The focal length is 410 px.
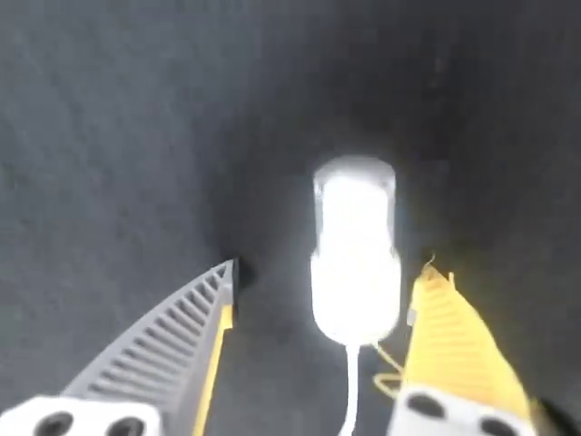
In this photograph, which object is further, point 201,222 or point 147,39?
point 201,222

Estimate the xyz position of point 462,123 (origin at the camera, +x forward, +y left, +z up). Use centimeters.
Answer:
(11.5, -5.1, 2.5)

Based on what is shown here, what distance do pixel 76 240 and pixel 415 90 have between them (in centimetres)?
11.8

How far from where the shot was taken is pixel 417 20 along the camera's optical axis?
100 mm

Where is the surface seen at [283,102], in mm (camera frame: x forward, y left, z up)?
(113, -1, 30)

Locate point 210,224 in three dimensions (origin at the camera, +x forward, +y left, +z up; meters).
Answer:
(0.137, 0.023, -0.004)

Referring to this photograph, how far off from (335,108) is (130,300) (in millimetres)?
105

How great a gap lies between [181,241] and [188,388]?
64 millimetres

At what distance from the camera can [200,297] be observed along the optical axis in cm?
10.8

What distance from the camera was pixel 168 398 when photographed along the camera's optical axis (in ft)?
0.263

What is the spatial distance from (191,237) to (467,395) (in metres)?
0.093

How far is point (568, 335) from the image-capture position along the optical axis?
0.525 ft

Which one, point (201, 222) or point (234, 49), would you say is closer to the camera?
point (234, 49)

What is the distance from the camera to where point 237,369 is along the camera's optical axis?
0.178m

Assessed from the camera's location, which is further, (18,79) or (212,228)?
(212,228)

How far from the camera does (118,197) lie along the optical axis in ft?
0.433

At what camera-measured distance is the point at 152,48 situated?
0.107m

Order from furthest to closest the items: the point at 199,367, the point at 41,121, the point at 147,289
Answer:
the point at 147,289, the point at 41,121, the point at 199,367

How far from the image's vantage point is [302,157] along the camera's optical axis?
0.122 m

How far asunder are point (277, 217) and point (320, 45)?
0.177 ft

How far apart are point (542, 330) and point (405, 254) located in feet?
0.225

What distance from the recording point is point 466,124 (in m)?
0.115

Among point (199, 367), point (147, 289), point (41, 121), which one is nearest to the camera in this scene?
point (199, 367)
